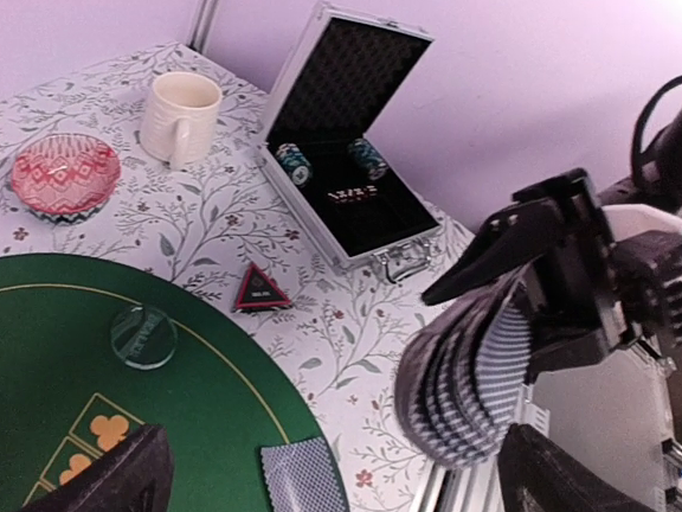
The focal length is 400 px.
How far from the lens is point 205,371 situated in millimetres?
334

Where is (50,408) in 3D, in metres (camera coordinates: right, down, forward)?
(-0.230, 0.122, 0.247)

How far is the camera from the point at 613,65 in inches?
19.05

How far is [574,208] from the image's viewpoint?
17.8 cm

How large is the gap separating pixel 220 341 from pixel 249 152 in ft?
0.981

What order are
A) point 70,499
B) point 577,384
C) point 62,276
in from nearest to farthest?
point 70,499 → point 62,276 → point 577,384

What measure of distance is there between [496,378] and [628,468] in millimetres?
618

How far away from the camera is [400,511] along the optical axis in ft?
1.068

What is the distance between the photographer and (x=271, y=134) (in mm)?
529

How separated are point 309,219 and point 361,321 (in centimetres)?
13.7

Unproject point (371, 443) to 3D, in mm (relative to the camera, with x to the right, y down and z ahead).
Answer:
(30, 181, 361)

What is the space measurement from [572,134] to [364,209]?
0.378m

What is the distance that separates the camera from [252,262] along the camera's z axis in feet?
1.407

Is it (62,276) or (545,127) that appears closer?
(62,276)

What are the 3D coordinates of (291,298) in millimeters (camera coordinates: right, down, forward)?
(-53, 45, 431)

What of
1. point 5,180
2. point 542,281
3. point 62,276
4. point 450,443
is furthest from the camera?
point 5,180

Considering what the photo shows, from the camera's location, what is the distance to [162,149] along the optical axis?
0.449 m

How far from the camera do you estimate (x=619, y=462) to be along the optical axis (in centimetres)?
48.7

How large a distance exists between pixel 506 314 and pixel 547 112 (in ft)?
1.849

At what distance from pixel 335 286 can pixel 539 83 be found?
457 millimetres

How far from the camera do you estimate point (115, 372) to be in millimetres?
294

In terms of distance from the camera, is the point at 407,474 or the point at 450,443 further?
the point at 407,474

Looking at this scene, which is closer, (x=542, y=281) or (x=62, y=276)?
(x=542, y=281)
